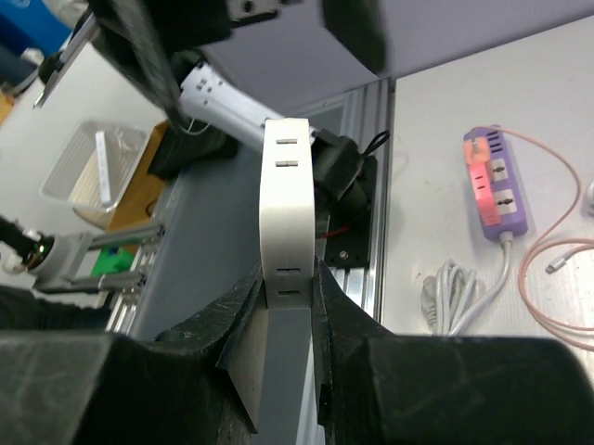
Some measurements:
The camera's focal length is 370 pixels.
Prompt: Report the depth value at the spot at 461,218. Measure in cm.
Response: 48.7

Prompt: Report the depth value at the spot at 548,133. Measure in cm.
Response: 48.4

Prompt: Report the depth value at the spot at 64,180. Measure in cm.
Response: 124.9

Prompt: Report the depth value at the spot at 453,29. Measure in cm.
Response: 60.6

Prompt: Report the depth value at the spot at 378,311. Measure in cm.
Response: 47.9

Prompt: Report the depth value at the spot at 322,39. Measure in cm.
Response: 66.0

